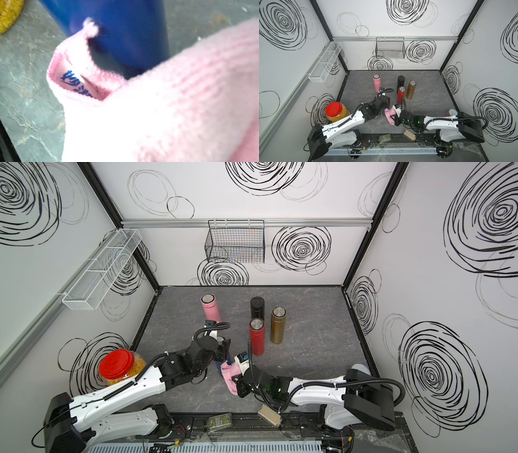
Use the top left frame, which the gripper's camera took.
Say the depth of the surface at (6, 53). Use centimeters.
Approximately 31.7 centimeters
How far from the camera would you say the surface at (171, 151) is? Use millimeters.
Approximately 46 millimeters
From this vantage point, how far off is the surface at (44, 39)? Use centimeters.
Approximately 29.5 centimeters
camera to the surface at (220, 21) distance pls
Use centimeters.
Approximately 20.9 centimeters
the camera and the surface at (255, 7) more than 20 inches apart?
No
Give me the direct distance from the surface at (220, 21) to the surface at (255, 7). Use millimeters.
Approximately 33 millimeters
